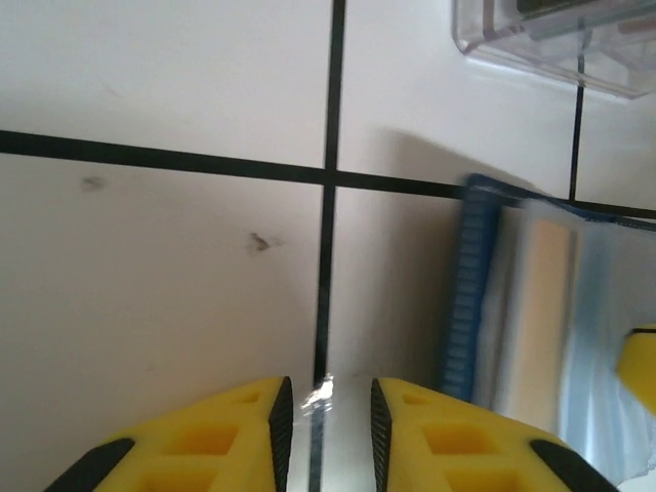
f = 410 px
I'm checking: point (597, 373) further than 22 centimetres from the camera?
No
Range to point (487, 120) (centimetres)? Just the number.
12.4
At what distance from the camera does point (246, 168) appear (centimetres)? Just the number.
9.0
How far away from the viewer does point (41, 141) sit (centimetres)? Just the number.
7.3
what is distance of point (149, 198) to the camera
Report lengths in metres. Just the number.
0.082
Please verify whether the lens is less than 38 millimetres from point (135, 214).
No
